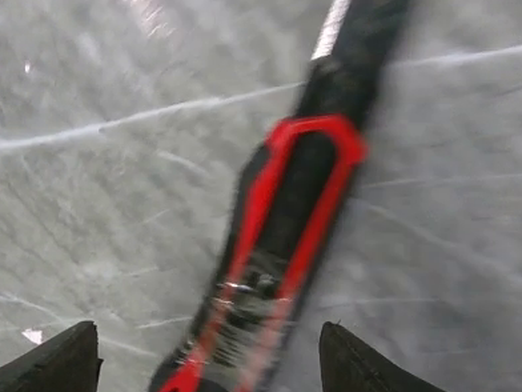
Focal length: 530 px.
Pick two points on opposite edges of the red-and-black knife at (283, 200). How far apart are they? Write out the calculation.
Real size ≈ 3.1 cm
Opposite edges: (240, 181), (334, 222)
Size in pixels = √((334 − 240)² + (222 − 181)²) = 103 px
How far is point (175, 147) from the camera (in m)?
0.171
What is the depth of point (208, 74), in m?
0.158
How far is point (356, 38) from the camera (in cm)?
13.6
